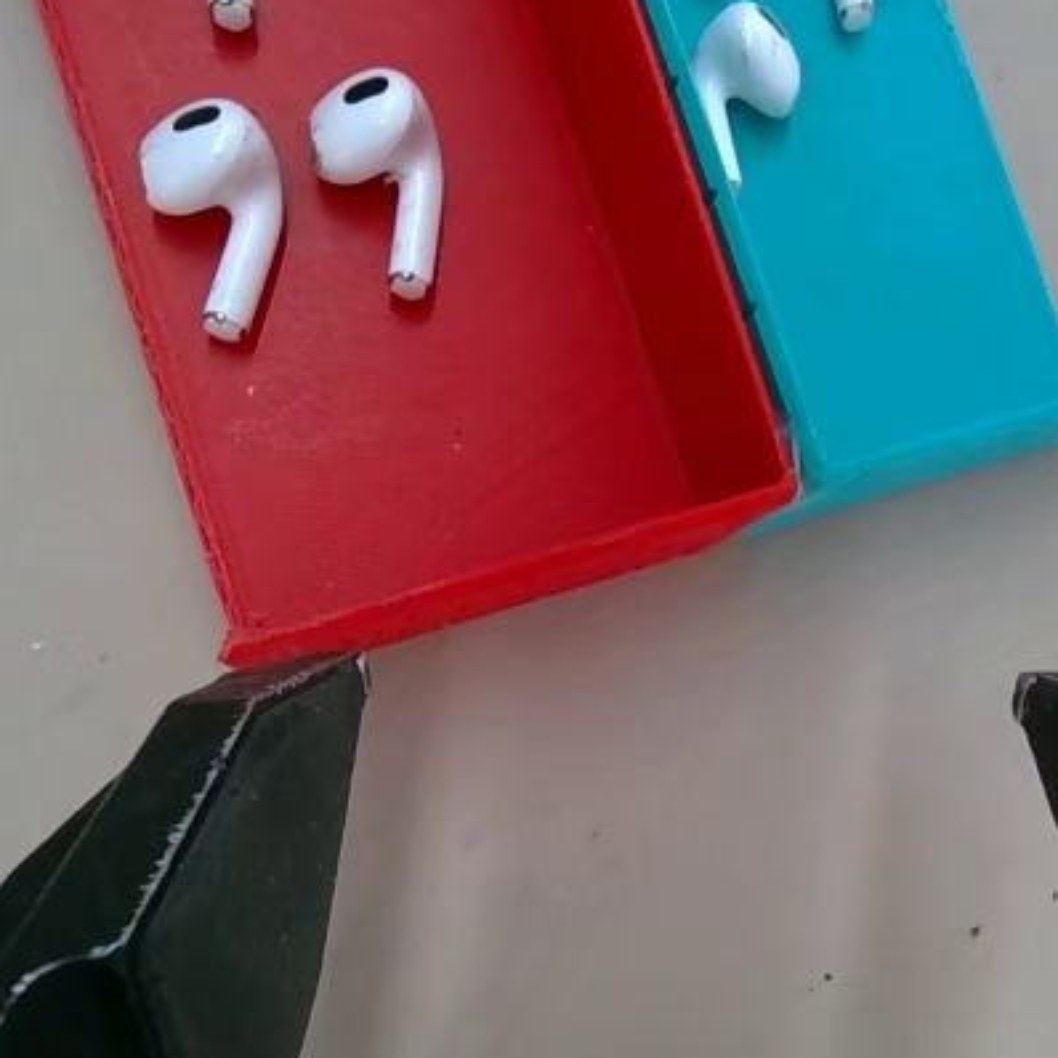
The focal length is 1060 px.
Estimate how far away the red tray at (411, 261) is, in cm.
14.0
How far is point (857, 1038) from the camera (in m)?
0.150
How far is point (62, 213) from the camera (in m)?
0.140
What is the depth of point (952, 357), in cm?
16.6
